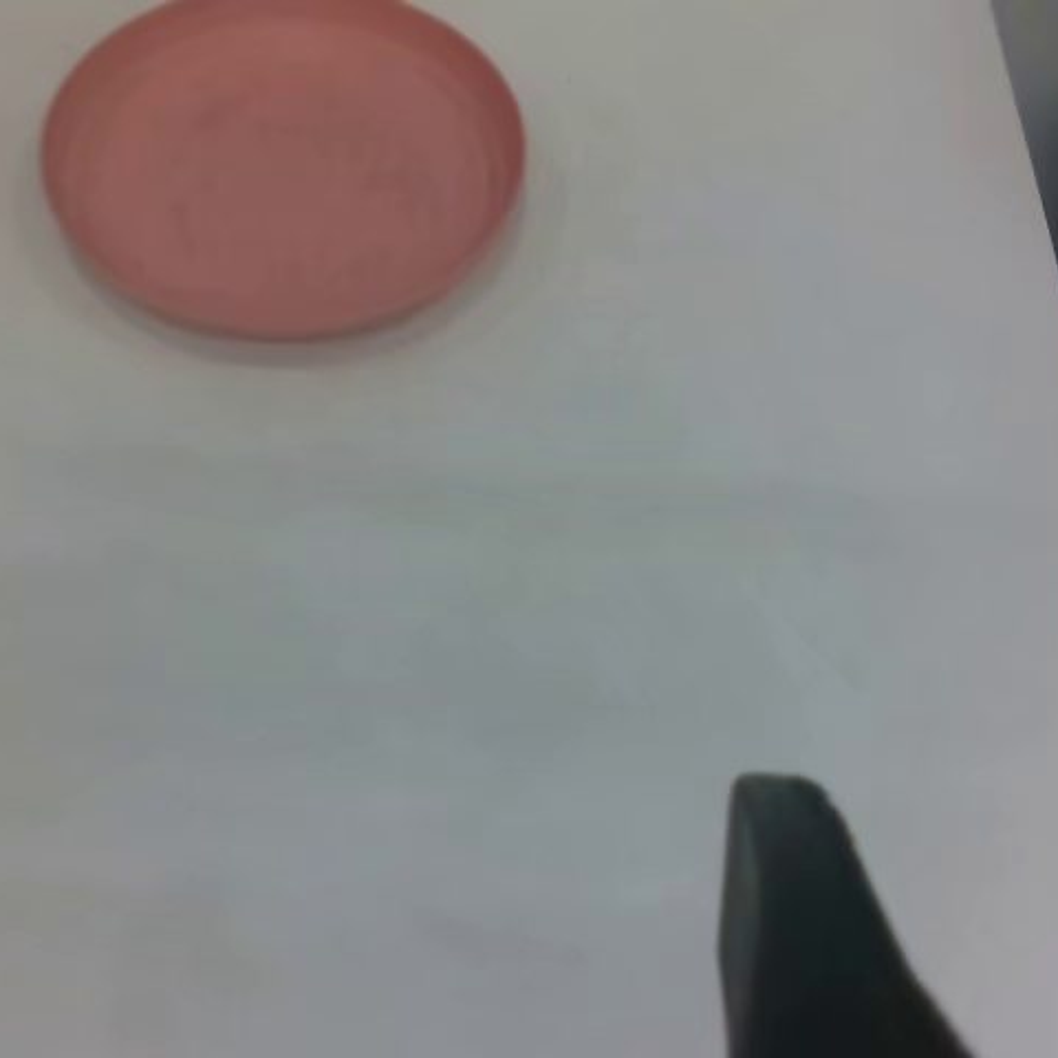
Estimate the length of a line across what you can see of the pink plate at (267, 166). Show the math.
True size ≈ 20.2 cm
Edge pixels: (45, 168), (523, 168)
Apparent size = 523 − 45 = 478 px
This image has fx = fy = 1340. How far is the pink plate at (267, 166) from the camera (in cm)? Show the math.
Depth = focal length × true size ÷ apparent size = 1340 × 20.2 ÷ 478 = 56.6 cm
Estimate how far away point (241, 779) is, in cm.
45.1
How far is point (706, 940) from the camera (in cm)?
42.9
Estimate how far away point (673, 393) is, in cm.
53.9
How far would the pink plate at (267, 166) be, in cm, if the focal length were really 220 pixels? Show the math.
Depth = focal length × true size ÷ apparent size = 220 × 20.2 ÷ 478 = 9.3 cm
